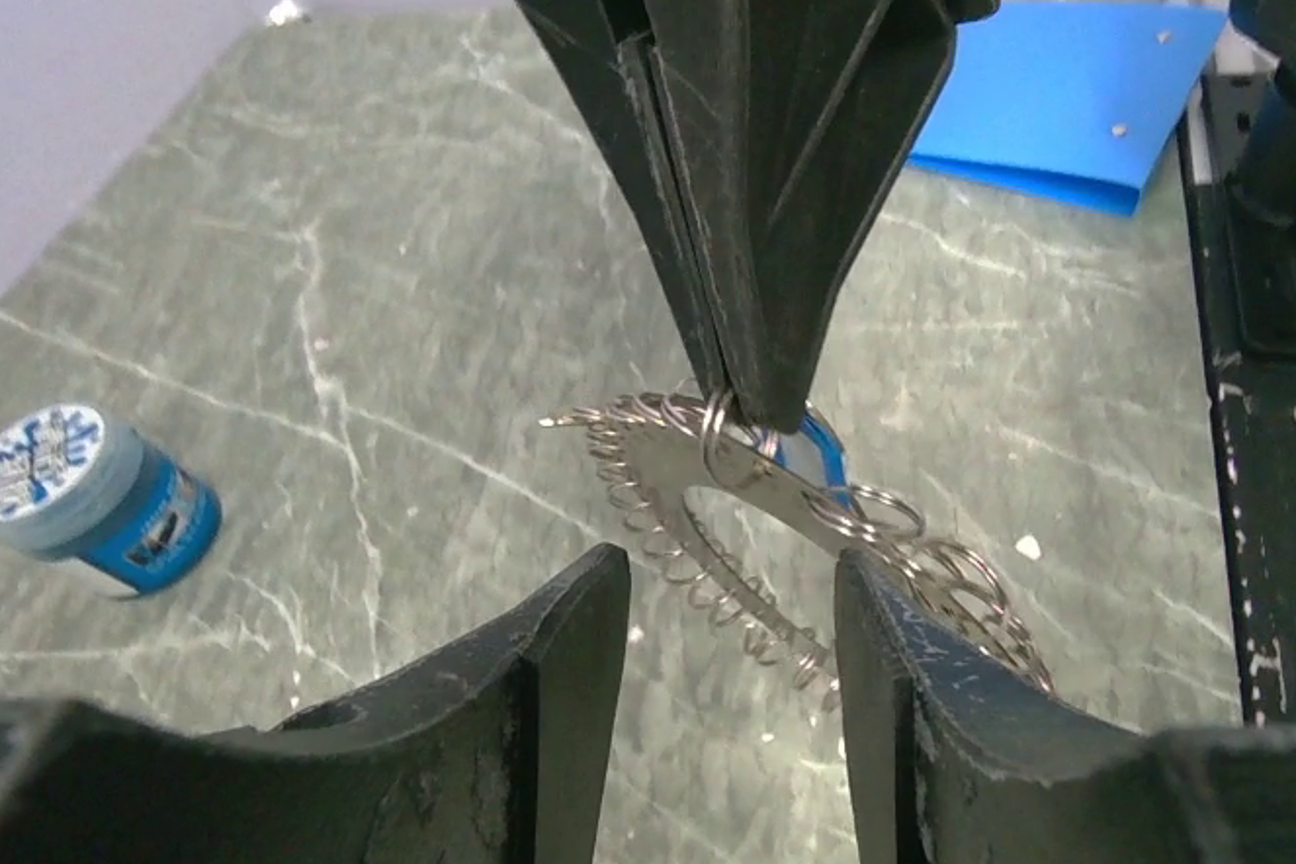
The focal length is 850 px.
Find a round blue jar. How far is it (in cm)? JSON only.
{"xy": [79, 493], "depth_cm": 33.9}
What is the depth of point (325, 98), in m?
0.61
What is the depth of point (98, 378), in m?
0.48
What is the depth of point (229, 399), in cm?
45.1
